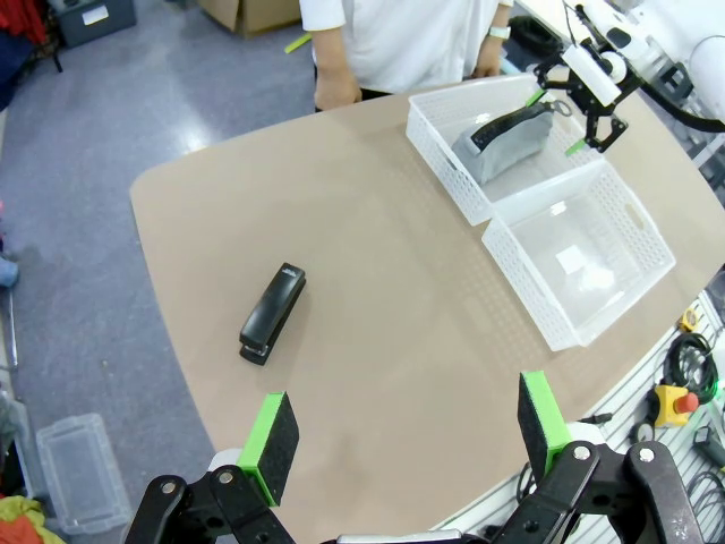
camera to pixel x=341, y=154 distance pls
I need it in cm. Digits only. 60.2
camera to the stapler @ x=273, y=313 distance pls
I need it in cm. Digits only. 43.4
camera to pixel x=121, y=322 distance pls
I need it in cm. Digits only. 132.4
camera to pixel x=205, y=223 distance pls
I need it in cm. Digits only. 52.2
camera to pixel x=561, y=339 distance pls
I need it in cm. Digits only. 49.2
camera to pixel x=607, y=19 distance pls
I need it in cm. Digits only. 34.6
